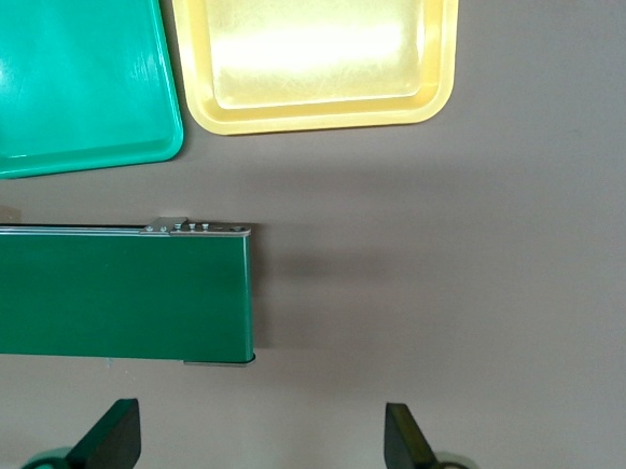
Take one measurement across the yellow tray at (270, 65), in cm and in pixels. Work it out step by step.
Actual size ≈ 26.5 cm
Opposite edges: (182, 67), (453, 67)
Apparent size = 453 − 182 = 271 px
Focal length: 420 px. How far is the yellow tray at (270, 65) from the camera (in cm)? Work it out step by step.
Distance = focal length × actual size ÷ apparent size = 420 × 26.5 ÷ 271 = 41.1 cm
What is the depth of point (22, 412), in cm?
61.7
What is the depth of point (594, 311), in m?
0.500
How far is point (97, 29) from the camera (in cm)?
42.9
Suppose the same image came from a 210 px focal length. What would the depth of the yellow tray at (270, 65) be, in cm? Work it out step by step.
Distance = focal length × actual size ÷ apparent size = 210 × 26.5 ÷ 271 = 20.5 cm
